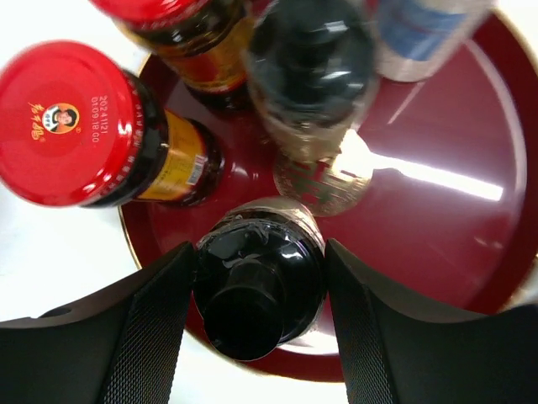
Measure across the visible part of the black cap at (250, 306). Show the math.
Physical size ≈ 3.1 cm
Edges: (227, 354), (270, 268)
Size in the image = √((270 - 227)² + (354 - 268)²) = 96 px
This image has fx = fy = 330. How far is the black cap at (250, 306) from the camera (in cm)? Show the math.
Depth = focal length × physical size / size in the image = 330 × 3.1 / 96 = 10.7 cm
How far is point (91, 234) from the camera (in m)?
0.274
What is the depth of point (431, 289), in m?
0.236
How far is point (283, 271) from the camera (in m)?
0.126
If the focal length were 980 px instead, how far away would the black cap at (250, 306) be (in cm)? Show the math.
Depth = focal length × physical size / size in the image = 980 × 3.1 / 96 = 31.6 cm
